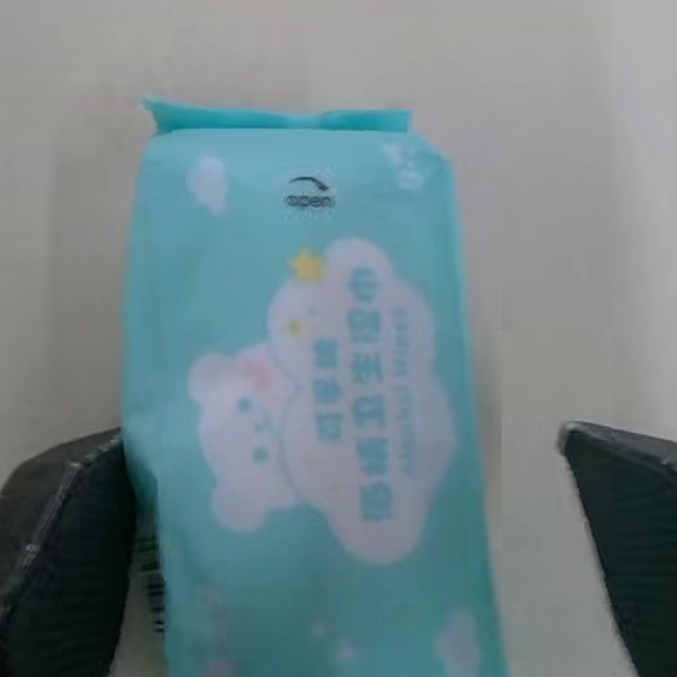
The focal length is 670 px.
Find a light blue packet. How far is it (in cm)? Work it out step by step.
Location: (303, 451)
Edges: (133, 475), (477, 439)
Size in the image = sqrt((477 - 133)**2 + (475 - 439)**2) = 346 px
Actual size ~ 4.7 cm
Depth = focal length * actual size / size in the image = 670 * 4.7 / 346 = 9.1 cm
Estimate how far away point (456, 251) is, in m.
0.10
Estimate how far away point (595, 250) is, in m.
0.12
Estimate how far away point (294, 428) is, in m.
0.09
